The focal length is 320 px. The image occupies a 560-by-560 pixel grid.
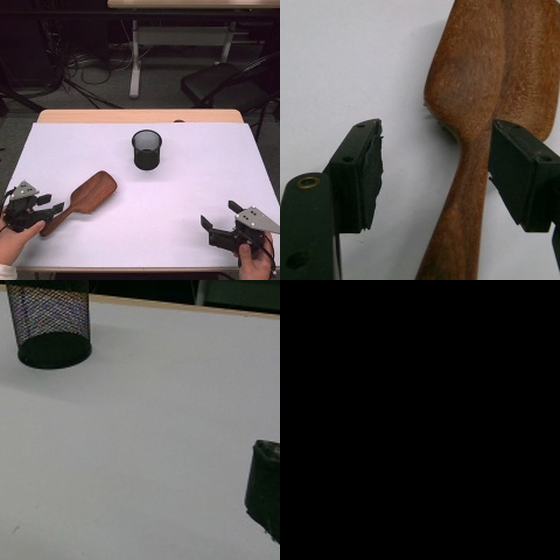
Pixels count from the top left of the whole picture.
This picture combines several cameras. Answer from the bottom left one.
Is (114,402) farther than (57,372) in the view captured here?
No

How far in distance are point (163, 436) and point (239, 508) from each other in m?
0.075

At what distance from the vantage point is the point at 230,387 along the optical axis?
310mm

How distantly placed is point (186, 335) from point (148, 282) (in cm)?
156.9

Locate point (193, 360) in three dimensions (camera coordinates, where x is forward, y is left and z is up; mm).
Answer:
(348, -52, 60)

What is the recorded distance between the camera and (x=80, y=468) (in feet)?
0.712

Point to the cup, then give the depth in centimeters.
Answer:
[49, 311], 29.1 centimeters

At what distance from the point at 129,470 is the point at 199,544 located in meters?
0.065

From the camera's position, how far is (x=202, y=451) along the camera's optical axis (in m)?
0.240

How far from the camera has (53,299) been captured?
0.942ft

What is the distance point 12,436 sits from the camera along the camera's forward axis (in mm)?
239

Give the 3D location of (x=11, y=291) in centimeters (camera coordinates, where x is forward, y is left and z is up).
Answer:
(28.7, 11.9, 12.0)

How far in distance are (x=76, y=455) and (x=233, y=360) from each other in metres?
0.203

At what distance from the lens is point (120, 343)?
37.9cm

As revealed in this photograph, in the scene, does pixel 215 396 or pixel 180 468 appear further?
pixel 215 396

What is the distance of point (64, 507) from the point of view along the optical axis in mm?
191

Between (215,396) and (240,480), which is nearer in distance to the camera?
(240,480)

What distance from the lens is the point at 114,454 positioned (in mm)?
231
